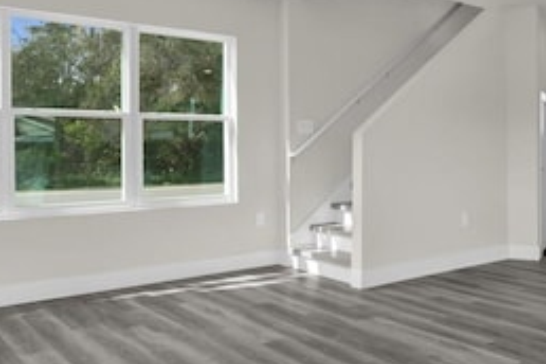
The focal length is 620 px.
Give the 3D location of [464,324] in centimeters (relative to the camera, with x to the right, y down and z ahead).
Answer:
(136, 100, 426)

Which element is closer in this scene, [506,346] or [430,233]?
[506,346]

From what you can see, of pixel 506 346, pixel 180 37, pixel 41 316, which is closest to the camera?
pixel 506 346

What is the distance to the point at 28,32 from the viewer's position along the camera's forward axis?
17.8 ft

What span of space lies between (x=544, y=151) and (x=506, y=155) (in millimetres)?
551

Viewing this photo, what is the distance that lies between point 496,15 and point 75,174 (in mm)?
4420

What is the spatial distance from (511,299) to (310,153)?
102 inches

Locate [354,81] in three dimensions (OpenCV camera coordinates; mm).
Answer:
(925, -1114, 6722)

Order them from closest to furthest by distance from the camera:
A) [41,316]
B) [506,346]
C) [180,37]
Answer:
[506,346] → [41,316] → [180,37]

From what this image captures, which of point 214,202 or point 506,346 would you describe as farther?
point 214,202

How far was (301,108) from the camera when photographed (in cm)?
641

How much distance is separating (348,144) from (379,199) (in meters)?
1.43

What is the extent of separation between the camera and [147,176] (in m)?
5.97

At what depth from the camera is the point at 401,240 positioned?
568 centimetres

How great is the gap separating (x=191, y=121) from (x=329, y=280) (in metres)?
2.00

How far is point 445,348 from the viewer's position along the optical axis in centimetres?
380

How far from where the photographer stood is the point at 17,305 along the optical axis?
537cm

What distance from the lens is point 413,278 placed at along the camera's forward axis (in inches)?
226

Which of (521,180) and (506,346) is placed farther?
(521,180)

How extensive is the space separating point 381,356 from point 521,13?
432 cm

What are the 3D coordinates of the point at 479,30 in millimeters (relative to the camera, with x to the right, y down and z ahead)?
(2178, -1593, 6138)

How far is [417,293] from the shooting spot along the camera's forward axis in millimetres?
5204

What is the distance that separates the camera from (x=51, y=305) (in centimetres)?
533
